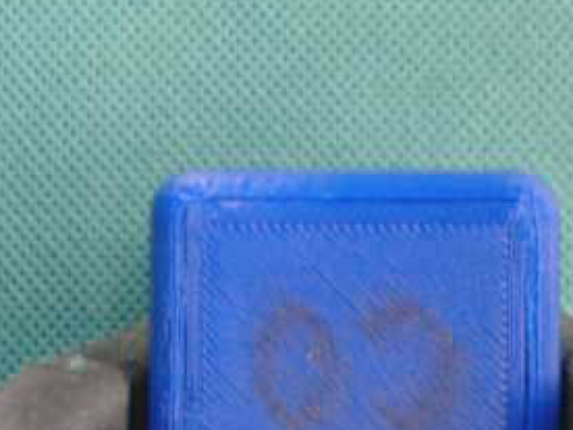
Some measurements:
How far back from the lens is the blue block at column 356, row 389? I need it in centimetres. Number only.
12.7

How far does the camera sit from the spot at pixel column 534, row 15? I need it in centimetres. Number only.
17.0

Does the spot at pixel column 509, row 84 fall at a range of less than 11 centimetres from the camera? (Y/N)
N

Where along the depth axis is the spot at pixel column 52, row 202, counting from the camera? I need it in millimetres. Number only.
169

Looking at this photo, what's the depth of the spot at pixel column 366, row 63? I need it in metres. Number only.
0.170

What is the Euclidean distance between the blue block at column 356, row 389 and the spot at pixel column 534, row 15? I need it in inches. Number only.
2.6

